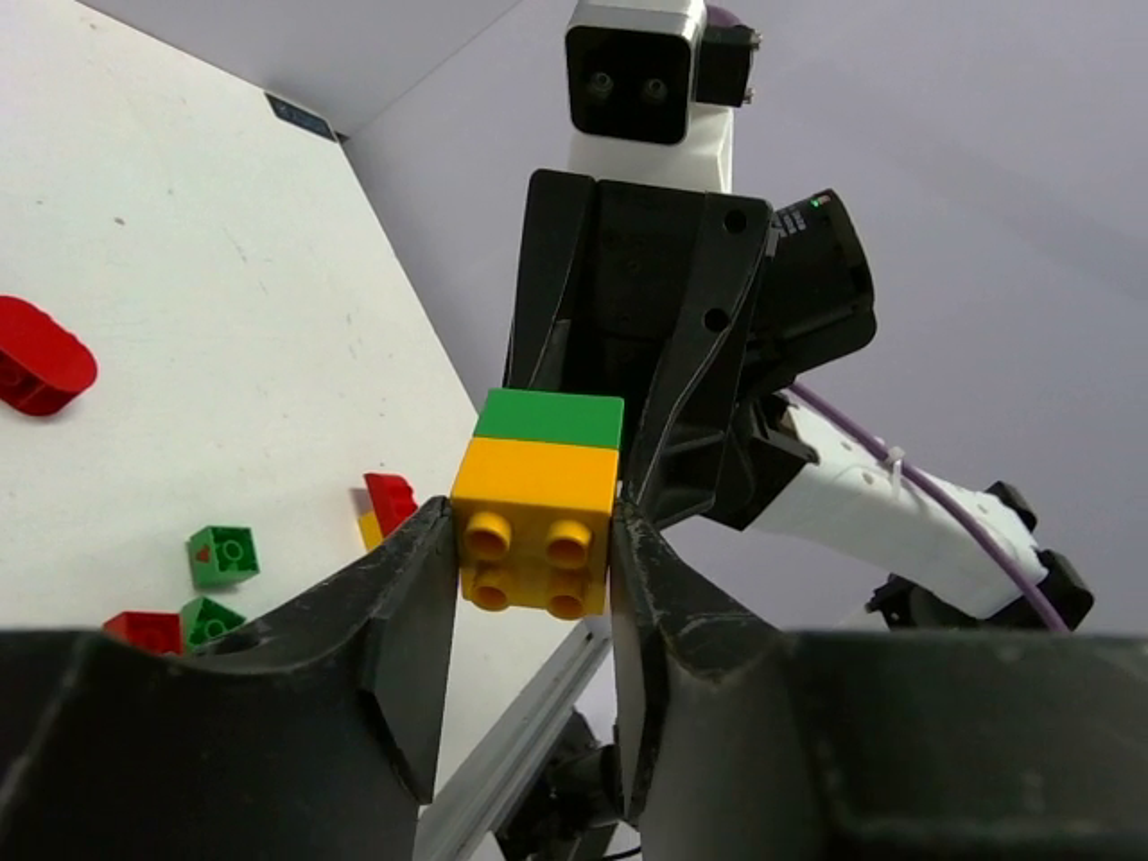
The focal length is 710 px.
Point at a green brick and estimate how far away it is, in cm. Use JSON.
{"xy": [528, 417], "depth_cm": 15.5}
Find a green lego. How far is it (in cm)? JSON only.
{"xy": [221, 551], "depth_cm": 43.2}
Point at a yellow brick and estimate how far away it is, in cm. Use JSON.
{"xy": [531, 503], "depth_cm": 13.3}
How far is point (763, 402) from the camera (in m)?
0.352
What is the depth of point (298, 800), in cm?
6.4
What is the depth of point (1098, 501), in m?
0.702
